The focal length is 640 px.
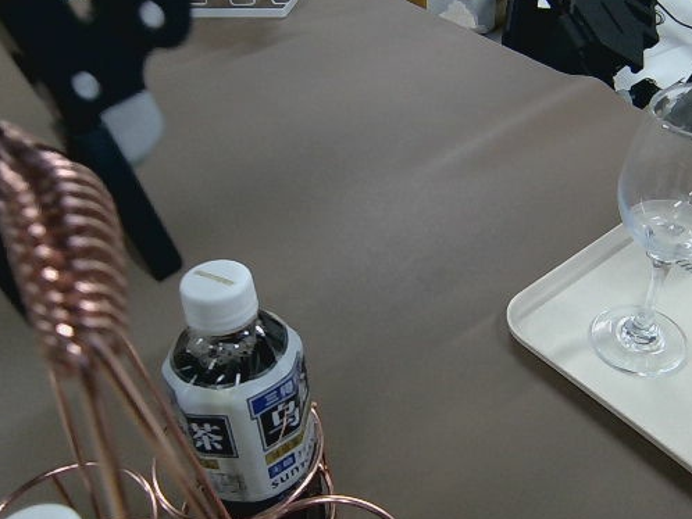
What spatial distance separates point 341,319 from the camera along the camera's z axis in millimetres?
531

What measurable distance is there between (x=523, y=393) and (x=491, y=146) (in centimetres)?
32.6

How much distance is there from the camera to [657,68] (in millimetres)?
996

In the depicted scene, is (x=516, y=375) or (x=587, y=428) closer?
(x=587, y=428)

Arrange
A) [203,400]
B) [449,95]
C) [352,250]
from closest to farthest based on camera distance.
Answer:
[203,400] < [352,250] < [449,95]

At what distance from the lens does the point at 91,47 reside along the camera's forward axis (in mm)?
124

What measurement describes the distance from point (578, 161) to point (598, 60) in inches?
10.40

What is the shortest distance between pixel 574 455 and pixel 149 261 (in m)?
0.36

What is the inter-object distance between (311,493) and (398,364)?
0.17 metres

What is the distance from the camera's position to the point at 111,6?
124mm

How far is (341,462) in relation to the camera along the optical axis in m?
0.43

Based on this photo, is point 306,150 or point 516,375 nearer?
point 516,375

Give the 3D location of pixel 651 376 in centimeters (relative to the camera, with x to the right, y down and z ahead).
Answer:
(22.0, 8.5, 45.6)

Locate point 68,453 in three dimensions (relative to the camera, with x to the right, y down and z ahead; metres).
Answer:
(-0.197, 0.138, 0.462)

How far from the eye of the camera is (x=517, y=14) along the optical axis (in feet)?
2.95

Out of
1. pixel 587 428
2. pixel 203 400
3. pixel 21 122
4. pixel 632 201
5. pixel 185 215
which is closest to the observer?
pixel 203 400

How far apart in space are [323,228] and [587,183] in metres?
0.27

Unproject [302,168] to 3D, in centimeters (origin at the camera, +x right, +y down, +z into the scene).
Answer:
(-4.7, -9.9, 70.1)

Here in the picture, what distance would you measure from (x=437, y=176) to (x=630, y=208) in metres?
0.30

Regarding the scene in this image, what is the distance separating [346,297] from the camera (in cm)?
54.9

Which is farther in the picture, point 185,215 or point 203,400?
point 185,215

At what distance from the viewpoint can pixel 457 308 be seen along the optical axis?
0.53 m

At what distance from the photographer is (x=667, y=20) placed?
1118 millimetres
